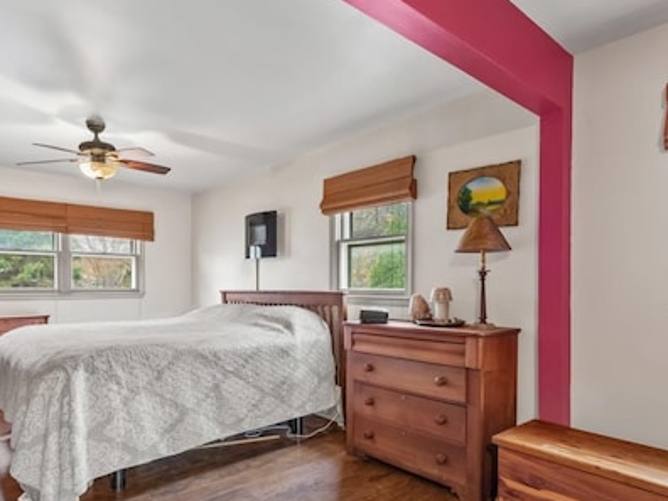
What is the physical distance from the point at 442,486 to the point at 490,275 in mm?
1273

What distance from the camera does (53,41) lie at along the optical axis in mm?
2252

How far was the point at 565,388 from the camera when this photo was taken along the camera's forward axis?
2.36 meters

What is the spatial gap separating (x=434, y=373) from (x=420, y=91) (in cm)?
173

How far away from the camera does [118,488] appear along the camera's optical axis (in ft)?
7.89

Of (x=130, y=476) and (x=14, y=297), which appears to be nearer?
(x=130, y=476)

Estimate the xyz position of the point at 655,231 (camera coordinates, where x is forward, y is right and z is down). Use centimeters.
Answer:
(216, 150, -8)

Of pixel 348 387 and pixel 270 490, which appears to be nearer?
pixel 270 490

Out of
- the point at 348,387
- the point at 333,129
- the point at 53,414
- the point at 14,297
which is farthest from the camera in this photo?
the point at 14,297

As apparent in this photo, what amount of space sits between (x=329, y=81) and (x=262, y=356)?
181 centimetres

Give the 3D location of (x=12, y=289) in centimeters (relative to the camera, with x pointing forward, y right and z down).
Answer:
(464, -339, 42)

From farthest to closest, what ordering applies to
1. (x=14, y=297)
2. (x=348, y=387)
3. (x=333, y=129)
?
(x=14, y=297)
(x=333, y=129)
(x=348, y=387)

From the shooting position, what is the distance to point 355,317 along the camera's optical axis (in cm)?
370

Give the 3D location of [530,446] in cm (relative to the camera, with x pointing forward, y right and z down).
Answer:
(197, 88, 88)

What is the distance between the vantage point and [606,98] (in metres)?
2.36

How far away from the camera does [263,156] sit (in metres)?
4.30

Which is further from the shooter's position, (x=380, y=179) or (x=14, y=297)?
(x=14, y=297)

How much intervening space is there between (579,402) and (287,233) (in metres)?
2.84

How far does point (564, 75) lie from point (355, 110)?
1.31 meters

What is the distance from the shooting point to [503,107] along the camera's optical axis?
9.20 ft

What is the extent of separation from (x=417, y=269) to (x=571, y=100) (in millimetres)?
1366

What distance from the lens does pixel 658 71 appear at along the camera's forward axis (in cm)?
220

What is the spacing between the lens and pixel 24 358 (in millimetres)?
2450
